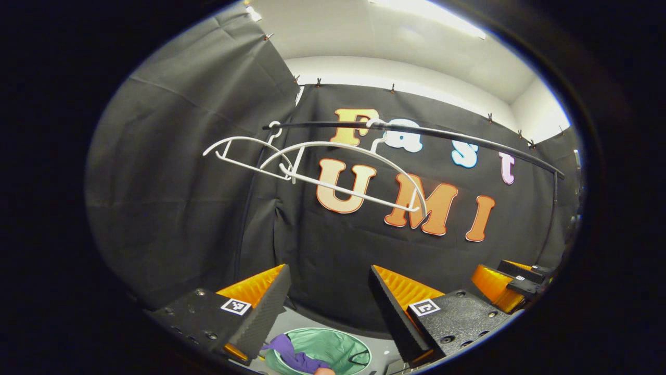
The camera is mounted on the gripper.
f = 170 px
[INFO] estimated depth of the spot at (344, 174): 871 mm
[INFO] depth to the spot at (390, 240): 707 mm
[INFO] the spot at (226, 264) or the spot at (385, 95) in front: The spot at (226, 264)
[INFO] viewer distance to the spot at (409, 159): 769 mm
